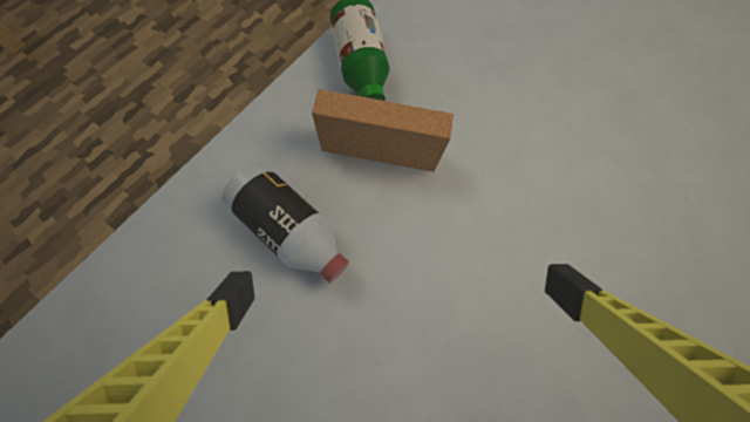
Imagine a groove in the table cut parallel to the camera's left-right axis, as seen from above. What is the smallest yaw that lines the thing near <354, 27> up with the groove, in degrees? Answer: 78°
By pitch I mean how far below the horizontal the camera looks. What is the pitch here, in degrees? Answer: 73°
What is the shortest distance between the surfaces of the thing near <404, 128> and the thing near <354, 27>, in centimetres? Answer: 2.8 cm
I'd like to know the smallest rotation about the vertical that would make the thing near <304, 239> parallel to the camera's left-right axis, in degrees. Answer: 42°
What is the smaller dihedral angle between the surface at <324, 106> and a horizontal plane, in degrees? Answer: 0°
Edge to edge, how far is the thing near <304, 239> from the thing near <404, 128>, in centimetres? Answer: 6.2 cm
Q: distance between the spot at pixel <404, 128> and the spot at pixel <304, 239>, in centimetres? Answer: 14.5 cm
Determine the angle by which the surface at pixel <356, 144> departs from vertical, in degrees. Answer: 0°
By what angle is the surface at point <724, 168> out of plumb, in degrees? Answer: 90°
